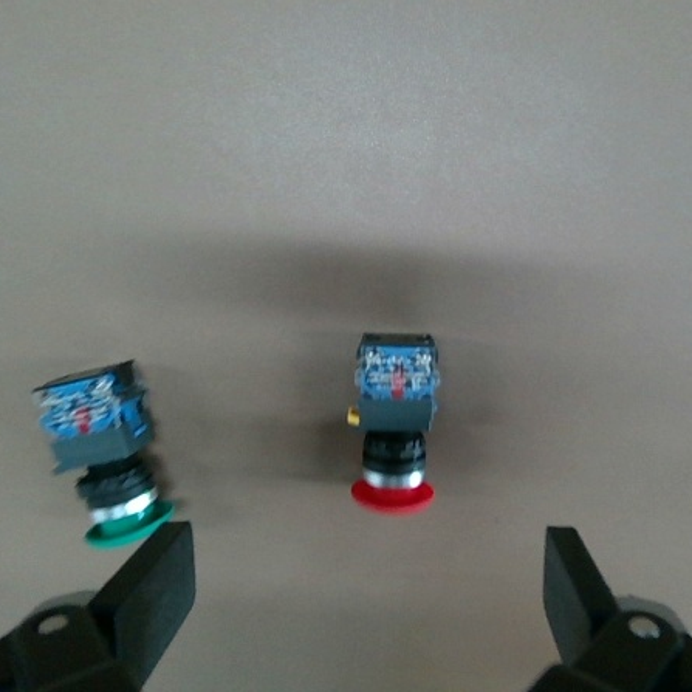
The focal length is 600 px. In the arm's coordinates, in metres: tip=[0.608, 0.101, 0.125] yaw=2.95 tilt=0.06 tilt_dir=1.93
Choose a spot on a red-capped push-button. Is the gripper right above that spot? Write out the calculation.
Red-capped push-button: at (395, 414)
Where the gripper would land: (379, 422)
Error right in the image ~ 0.007 m
Error up in the image ~ 0.003 m
Image right, in the arm's axes = (cos(yaw), sin(yaw)) = (cos(2.95), sin(2.95)) = (-0.982, 0.190)
Image up, in the arm's axes = (-sin(yaw), cos(yaw)) = (-0.190, -0.982)
Move = error right * image right + error up * image up = 0.007 * (-0.982, 0.190) + 0.003 * (-0.190, -0.982) = (-0.007, -0.002) m
Goal = tip + move = (0.608, 0.101) + (-0.007, -0.002) = (0.601, 0.099) m
Length of the move = sqrt((-0.007)**2 + (-0.002)**2) = 0.007 m
Lined up (within 0.02 m)? 0.007 < 0.02, so yes
